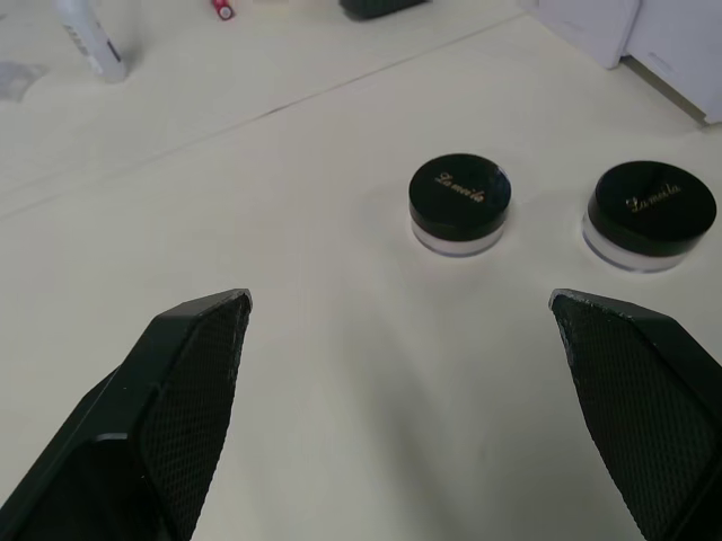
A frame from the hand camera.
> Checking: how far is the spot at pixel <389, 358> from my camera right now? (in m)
0.205 meters.
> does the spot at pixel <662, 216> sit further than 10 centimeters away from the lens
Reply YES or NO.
YES.
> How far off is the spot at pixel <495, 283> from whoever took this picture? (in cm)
22.1 centimeters.
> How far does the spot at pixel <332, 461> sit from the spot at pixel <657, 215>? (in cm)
18.2 centimeters.
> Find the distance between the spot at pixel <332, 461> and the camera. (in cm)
18.2 centimeters.
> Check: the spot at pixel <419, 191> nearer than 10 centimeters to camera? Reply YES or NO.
NO.
